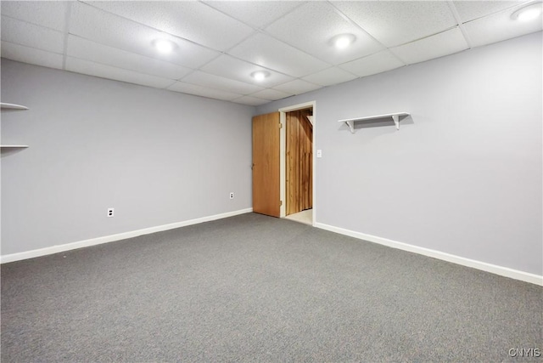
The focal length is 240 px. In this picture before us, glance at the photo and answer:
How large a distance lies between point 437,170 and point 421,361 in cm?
212

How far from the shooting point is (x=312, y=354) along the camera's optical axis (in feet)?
4.80

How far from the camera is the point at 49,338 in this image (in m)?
1.58

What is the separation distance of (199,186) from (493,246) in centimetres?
413

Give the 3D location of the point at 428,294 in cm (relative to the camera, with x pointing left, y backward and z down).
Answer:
(-136, -209, 98)

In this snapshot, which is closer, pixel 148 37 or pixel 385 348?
pixel 385 348

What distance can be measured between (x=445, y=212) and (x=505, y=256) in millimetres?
630

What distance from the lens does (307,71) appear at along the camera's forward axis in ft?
10.4

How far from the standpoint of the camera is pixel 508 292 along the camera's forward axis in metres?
2.11

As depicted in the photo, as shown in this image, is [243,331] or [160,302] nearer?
[243,331]

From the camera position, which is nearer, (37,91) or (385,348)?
(385,348)

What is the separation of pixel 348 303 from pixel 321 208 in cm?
217

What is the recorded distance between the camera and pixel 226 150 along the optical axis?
4.78 metres

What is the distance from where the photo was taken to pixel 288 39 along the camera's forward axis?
7.61ft

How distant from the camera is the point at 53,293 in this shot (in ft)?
6.98

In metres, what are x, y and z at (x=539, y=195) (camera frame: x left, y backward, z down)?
(-2.48, -2.23, 0.13)

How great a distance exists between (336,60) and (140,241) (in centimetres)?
353

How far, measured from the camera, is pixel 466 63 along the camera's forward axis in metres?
2.57

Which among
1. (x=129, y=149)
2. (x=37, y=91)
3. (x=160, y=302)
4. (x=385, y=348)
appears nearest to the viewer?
(x=385, y=348)

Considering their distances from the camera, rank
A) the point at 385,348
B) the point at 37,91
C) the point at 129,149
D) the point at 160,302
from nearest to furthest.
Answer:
the point at 385,348 < the point at 160,302 < the point at 37,91 < the point at 129,149

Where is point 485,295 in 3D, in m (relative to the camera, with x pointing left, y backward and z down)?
(-1.84, -2.07, 0.98)

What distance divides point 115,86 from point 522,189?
4966 mm

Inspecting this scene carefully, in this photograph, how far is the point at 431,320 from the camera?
1.76 meters
